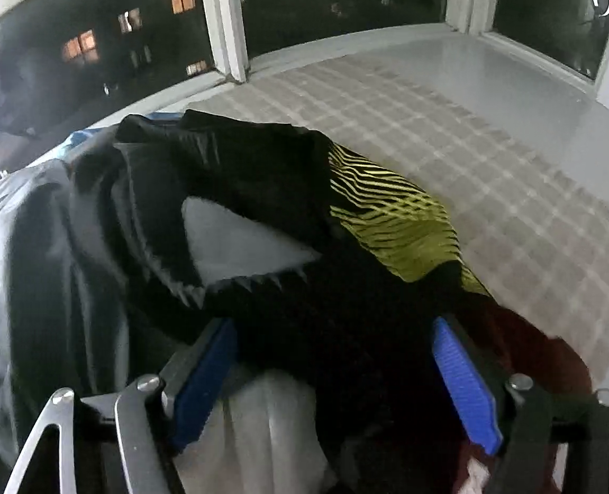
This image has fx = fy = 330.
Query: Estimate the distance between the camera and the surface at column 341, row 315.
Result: 121 mm
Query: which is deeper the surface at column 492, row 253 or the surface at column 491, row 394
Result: the surface at column 492, row 253
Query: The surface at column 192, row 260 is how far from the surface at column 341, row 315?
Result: 61 mm
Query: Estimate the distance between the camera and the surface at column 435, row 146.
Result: 379 mm
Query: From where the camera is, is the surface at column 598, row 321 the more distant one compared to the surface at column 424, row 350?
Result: yes
